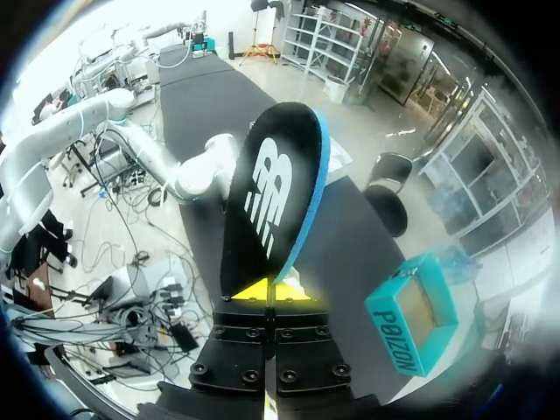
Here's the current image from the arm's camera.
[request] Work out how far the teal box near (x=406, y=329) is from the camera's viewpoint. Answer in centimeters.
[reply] 35.0
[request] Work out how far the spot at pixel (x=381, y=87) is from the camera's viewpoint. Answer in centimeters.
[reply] 388.7
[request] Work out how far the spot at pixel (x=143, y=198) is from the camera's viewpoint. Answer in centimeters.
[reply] 141.1
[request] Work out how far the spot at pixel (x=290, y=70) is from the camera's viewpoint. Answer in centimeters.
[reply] 333.4
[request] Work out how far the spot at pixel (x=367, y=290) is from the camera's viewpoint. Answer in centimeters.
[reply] 54.8
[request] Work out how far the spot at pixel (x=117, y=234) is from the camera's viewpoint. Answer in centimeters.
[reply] 120.9
